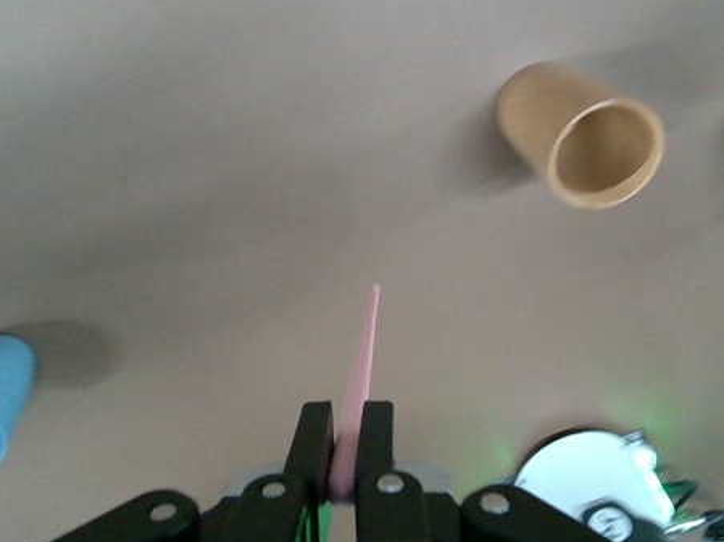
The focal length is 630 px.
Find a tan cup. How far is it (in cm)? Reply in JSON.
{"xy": [608, 144], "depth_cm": 48.7}
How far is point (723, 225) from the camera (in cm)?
62.0
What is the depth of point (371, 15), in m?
0.488
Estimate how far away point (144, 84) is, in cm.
48.6
